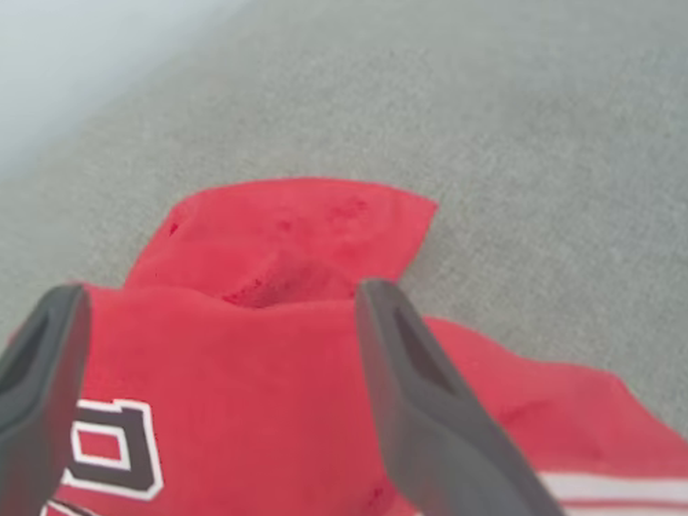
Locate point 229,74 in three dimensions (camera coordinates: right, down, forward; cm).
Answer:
(-7.2, -11.5, 41.5)

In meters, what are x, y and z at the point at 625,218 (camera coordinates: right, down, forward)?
(0.126, -0.018, 0.321)

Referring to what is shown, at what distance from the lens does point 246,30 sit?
1.491 feet

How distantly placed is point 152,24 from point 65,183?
11.85 inches

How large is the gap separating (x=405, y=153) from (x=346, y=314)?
17.9 cm

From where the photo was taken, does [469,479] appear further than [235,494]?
No

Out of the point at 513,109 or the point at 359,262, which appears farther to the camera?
the point at 513,109

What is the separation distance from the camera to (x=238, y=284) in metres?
0.240

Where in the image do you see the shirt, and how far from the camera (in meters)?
(230,471), 0.179 meters

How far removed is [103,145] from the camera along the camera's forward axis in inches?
14.81

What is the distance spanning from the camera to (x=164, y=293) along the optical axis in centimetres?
19.7

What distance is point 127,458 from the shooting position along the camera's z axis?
0.182 m

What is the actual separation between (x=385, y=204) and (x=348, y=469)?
0.138 meters

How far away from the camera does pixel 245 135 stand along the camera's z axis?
14.45 inches

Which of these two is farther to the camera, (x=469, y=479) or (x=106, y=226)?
(x=106, y=226)

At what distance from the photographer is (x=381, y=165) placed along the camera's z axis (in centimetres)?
34.2

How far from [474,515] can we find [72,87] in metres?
0.566

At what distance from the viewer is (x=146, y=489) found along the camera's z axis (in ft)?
0.590
